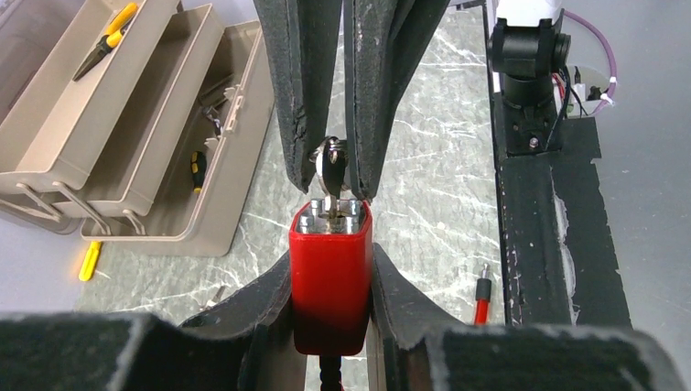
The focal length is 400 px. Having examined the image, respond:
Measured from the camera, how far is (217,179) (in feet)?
1.908

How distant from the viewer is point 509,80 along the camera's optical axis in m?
0.517

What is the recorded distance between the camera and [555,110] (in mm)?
528

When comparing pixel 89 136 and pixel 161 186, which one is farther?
pixel 161 186

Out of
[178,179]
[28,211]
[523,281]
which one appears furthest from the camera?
[178,179]

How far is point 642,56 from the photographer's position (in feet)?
1.750

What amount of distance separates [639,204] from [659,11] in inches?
12.70

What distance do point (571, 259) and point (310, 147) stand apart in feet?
1.448

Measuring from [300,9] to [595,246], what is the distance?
47.0cm

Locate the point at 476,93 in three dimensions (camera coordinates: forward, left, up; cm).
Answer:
(60.6, -20.2, 15.7)

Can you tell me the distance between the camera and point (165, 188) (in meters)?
0.723

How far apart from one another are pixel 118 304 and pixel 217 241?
228 millimetres

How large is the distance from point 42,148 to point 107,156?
9.3cm

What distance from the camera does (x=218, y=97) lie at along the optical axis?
76.8 centimetres

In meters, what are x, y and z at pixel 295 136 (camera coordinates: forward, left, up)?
(0.098, 0.012, 0.014)

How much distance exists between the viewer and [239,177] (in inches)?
25.22

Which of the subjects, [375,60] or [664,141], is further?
[664,141]

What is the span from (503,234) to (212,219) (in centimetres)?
40.1

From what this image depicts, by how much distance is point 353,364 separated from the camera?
0.476m

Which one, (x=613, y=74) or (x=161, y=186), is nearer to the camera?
(x=613, y=74)

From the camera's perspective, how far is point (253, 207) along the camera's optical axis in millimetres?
654

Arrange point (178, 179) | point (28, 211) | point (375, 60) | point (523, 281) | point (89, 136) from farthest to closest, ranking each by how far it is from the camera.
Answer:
point (178, 179) → point (28, 211) → point (89, 136) → point (523, 281) → point (375, 60)

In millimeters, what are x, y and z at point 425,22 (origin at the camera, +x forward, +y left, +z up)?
(116, -23, 51)
